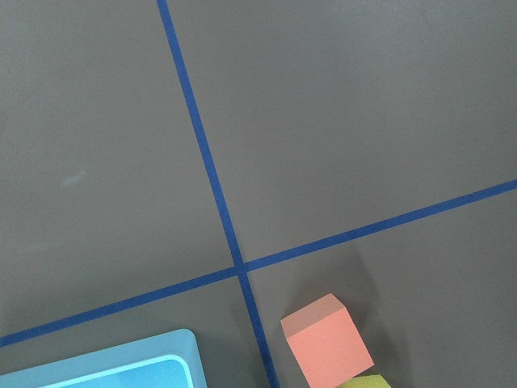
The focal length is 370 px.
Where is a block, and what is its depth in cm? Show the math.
Position in the image: (325, 343)
Edges: (296, 358), (355, 328)
Size in pixels = √((355 − 296)² + (358 − 328)²) = 66 px
True size ≈ 6.1 cm
Distance from the camera = focal length × true size / size in pixels = 370 × 6.1 / 66 = 34.2 cm
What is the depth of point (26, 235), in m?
0.394
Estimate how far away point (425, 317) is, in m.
0.413
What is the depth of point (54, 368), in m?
0.361
